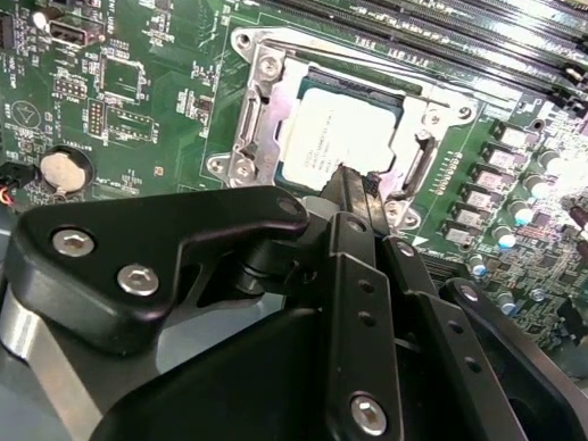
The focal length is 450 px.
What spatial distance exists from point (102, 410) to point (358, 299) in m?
0.05

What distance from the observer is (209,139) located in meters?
0.20

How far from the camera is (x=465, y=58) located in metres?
0.17

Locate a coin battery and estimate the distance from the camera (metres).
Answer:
(63, 167), 0.206 metres

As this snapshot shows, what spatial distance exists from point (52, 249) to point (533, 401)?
9.7cm

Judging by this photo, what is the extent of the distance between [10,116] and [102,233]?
0.16 m

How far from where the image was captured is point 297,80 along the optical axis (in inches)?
6.91

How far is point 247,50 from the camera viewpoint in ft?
0.58

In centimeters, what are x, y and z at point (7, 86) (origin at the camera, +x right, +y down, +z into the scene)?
(-12.1, -5.7, 19.5)

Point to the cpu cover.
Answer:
(251, 106)

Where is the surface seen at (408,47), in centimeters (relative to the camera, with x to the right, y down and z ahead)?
(4.4, -6.6, 17.0)

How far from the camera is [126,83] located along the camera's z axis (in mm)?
189

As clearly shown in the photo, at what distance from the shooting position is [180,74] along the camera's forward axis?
0.608 ft

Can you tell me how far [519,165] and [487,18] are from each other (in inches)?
2.58

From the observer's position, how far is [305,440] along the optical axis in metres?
0.06

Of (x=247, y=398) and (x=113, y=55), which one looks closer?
(x=247, y=398)

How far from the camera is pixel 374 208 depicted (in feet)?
0.45

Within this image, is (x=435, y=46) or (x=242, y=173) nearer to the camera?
(x=435, y=46)

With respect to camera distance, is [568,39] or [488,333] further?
[568,39]
